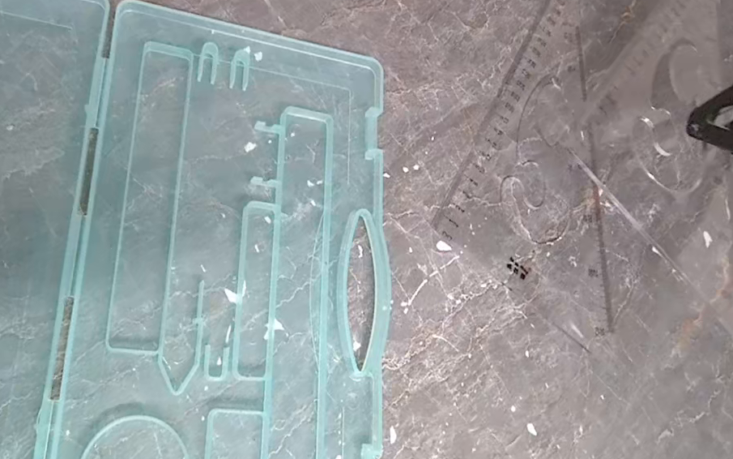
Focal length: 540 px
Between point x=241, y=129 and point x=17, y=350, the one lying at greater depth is point x=241, y=129.
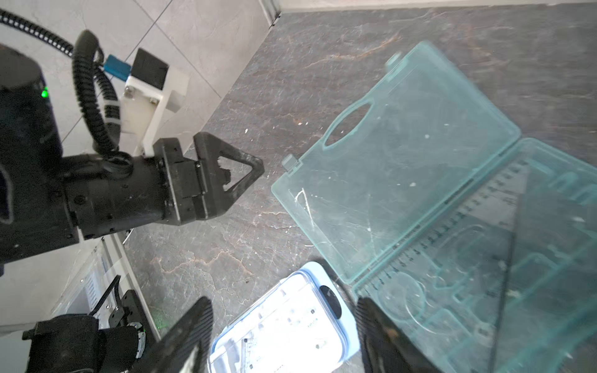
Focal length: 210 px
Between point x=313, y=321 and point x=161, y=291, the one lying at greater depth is point x=161, y=291.
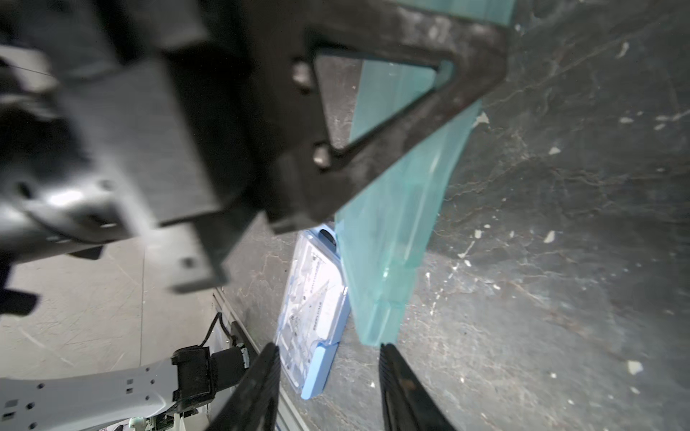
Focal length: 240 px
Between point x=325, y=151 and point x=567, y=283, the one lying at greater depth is point x=567, y=283.
